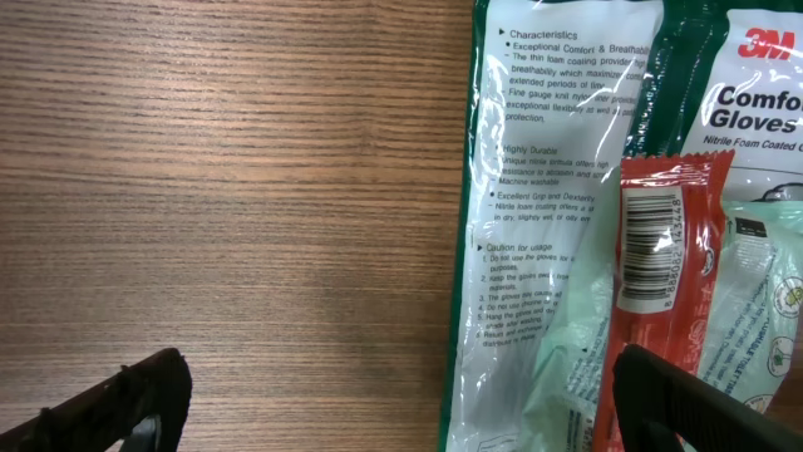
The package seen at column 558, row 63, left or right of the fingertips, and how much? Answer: 4.8 centimetres to the right.
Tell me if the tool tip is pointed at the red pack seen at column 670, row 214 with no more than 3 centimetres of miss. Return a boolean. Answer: False
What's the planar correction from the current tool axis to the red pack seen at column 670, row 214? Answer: Move 6.6 centimetres to the right and 3.2 centimetres up.
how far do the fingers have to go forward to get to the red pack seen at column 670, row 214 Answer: Around 1.9 centimetres to go.
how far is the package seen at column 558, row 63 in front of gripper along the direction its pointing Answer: Estimated 6.3 centimetres.
